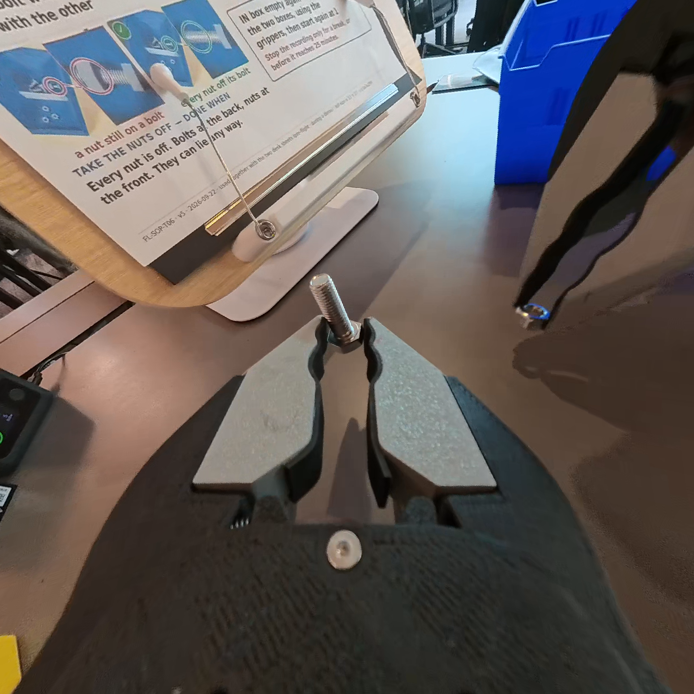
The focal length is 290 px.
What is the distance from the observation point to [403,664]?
0.127 ft

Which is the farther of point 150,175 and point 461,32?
point 461,32

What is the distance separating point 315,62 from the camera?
20.7 centimetres

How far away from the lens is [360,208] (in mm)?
330

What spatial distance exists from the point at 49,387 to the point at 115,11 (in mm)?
295

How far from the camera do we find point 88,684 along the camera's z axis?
0.04 metres

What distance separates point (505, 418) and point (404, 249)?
0.17m

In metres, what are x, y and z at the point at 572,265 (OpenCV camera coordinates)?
(0.168, -0.061, 0.217)

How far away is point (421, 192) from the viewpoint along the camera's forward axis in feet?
1.07

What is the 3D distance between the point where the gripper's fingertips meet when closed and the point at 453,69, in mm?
681

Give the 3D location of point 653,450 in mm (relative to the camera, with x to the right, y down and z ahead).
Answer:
(149, 50, 141)

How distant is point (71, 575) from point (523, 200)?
0.44 m

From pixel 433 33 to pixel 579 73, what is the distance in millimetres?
4472

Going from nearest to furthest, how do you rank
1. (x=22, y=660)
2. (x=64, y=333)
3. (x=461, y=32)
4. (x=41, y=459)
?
(x=22, y=660)
(x=41, y=459)
(x=64, y=333)
(x=461, y=32)

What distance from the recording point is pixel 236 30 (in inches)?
6.93

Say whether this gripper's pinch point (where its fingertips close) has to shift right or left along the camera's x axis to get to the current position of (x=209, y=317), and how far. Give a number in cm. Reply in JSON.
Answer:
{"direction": "left", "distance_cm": 13.2}

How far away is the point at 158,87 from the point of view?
0.15 meters

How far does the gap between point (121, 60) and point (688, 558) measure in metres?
0.34

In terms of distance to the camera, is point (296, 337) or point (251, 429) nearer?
point (251, 429)

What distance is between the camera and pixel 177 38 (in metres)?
0.16

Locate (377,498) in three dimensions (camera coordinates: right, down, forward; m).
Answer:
(0.015, 0.076, 0.146)

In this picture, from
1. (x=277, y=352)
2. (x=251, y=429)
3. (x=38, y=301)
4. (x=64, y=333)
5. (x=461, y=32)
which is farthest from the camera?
(x=461, y=32)

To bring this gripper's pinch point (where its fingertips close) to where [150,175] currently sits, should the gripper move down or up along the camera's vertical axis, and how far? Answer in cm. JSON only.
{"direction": "up", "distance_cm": 7.4}

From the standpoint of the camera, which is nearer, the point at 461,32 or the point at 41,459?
the point at 41,459

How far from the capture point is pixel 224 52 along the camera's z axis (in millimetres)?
172

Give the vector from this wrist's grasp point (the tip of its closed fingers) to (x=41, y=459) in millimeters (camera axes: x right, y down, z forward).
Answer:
(-237, 102, 73)

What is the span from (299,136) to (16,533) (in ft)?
1.07
